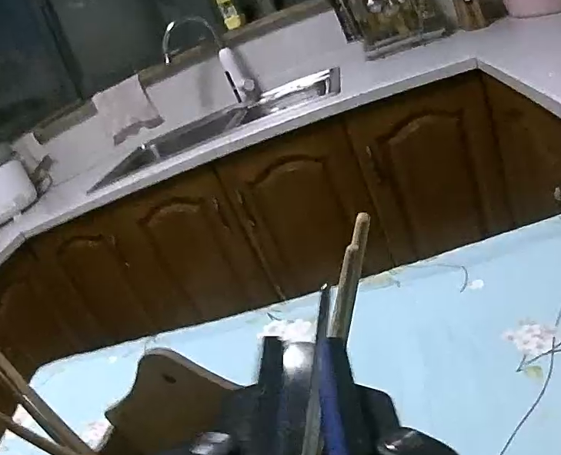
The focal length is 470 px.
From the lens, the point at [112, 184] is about 1.32 meters away.
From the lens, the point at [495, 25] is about 1.27 meters away.
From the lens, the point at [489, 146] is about 1.10 meters away.
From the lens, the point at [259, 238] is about 1.30 meters away.
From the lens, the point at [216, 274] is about 1.37 meters away.
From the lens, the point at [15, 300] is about 1.28 meters away.
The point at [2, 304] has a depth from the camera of 1.23 meters.
